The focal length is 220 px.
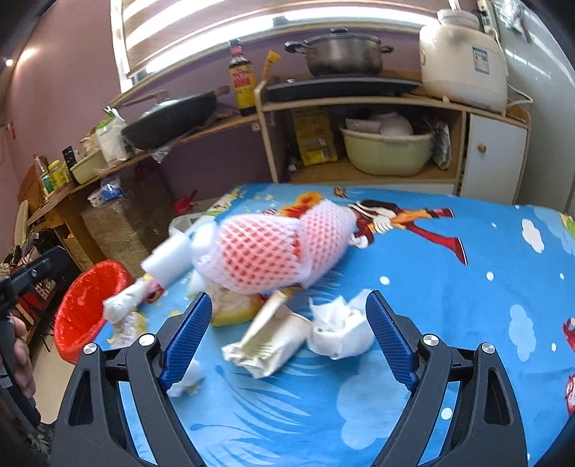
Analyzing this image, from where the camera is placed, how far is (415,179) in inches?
19.04

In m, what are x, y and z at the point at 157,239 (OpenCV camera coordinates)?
(-0.561, 0.010, 0.826)

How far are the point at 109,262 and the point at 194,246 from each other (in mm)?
365

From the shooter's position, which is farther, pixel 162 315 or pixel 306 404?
pixel 162 315

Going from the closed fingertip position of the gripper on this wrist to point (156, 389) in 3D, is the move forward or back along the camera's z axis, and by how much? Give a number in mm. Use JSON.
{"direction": "back", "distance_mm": 84}

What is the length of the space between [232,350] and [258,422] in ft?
0.254

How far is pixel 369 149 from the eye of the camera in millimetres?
467

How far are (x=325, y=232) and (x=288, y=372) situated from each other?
166mm

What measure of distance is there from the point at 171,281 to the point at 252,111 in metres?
0.498

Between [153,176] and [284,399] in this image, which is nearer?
[284,399]

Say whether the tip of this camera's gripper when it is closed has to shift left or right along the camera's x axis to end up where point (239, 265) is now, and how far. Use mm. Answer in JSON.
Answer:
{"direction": "left", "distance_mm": 48}

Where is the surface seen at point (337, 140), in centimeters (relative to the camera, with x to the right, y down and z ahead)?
(14.7, -29.7, 62.6)

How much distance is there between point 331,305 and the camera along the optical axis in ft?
0.670

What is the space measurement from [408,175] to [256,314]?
19.24 inches

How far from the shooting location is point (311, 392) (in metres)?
0.169

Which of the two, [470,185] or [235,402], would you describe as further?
[470,185]

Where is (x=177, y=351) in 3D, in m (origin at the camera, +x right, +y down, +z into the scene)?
(-0.044, 0.045, 0.071)

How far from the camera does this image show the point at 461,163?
0.421 m

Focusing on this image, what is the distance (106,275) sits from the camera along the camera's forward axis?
0.414 m

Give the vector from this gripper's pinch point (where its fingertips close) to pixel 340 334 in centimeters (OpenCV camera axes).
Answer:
(4.4, 4.9, 4.9)

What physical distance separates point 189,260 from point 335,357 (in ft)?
0.850

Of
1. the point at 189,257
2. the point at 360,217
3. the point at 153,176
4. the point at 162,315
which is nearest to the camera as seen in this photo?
the point at 162,315

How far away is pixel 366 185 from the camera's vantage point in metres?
0.512

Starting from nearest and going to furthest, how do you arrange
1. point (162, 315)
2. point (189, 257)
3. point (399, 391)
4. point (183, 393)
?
point (399, 391), point (183, 393), point (162, 315), point (189, 257)

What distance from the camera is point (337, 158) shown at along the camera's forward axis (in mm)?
618

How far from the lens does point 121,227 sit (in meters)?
0.701

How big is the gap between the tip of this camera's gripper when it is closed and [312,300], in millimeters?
129
